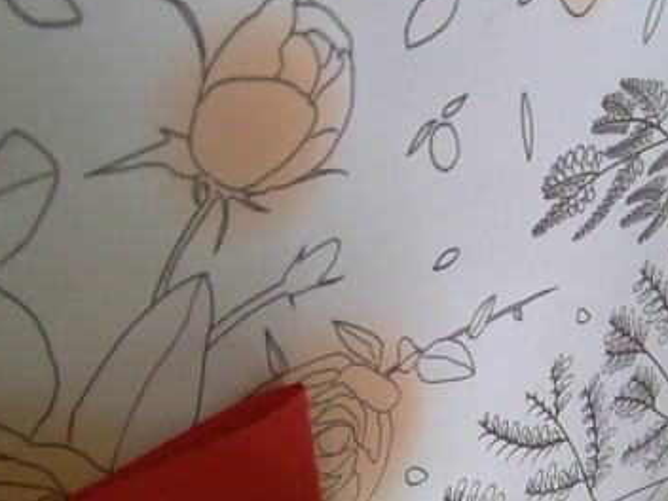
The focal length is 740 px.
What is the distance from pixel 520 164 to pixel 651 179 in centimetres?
3.4

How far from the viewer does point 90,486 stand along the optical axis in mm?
65

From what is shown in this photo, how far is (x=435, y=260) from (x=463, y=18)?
2.7cm

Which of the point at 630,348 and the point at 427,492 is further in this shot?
the point at 630,348

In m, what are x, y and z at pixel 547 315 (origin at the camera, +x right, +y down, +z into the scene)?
(0.031, 0.010, 0.107)

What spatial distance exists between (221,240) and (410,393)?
0.036 meters

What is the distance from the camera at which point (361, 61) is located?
0.240 ft

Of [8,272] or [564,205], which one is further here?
[564,205]

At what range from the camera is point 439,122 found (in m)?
0.082

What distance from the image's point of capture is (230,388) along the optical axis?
0.073m

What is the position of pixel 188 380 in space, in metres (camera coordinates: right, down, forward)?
(-0.014, 0.012, 0.069)

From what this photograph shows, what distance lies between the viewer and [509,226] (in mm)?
95

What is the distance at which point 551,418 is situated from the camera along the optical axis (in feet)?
0.381

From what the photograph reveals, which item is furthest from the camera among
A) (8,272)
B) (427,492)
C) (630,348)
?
(630,348)

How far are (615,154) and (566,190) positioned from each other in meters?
0.012

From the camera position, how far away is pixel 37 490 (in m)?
0.062

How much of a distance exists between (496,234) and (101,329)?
0.171ft

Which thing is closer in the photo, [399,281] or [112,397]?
[112,397]

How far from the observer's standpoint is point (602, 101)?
0.102 m

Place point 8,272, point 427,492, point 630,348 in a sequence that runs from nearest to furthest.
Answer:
point 8,272 < point 427,492 < point 630,348

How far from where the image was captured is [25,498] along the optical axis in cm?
6.1

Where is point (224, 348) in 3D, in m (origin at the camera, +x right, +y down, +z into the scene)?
(-0.011, 0.010, 0.071)

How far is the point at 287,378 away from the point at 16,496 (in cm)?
2.9
